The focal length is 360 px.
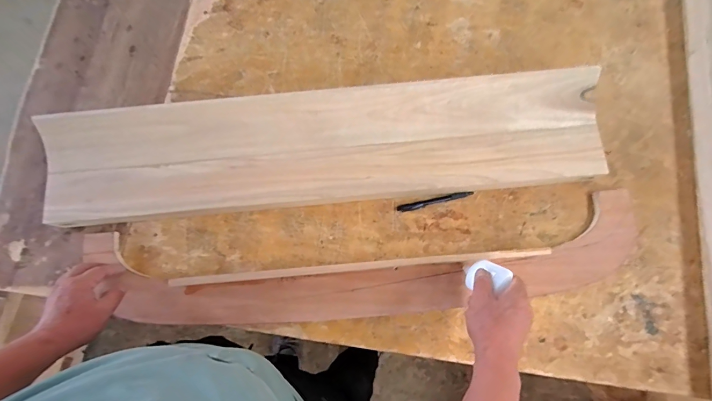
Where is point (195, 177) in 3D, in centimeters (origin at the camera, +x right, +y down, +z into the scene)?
(-25.6, -3.6, 58.2)

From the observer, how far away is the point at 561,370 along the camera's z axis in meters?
0.56

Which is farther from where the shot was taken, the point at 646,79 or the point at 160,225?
the point at 646,79

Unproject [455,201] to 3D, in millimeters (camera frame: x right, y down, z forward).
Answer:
(171, 1, 625)

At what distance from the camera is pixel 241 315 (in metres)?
0.58

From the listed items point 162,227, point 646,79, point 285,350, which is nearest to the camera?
point 162,227

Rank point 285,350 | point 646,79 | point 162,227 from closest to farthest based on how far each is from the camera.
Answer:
point 162,227
point 646,79
point 285,350

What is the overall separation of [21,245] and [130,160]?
0.780ft

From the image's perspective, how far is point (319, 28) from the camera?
0.70 meters

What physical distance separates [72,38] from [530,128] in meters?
0.84

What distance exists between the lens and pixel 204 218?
0.62 metres

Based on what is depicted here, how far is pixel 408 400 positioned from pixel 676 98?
112.8cm

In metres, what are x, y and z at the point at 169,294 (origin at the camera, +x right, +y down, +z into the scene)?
(-0.296, 0.150, 0.580)

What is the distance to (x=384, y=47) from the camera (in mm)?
692

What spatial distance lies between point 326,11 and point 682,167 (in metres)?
0.70

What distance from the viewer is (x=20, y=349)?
0.42 meters

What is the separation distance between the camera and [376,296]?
0.57 metres

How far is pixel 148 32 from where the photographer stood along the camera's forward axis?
0.69 meters

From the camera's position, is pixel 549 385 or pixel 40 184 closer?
pixel 40 184

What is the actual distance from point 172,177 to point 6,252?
33.1 cm

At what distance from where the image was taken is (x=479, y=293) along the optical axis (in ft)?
1.57

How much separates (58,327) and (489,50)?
80.3 cm
